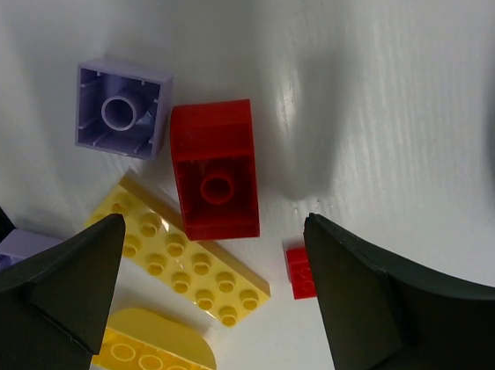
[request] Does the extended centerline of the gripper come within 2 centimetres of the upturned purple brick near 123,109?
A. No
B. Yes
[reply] A.
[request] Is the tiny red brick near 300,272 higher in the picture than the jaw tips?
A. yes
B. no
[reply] B.
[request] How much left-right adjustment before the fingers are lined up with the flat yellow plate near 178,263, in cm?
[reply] Left: 1.7 centimetres.
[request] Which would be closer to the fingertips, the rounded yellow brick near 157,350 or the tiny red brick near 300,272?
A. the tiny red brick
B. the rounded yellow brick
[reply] A.
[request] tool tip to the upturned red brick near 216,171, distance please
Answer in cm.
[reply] 2.5 centimetres.
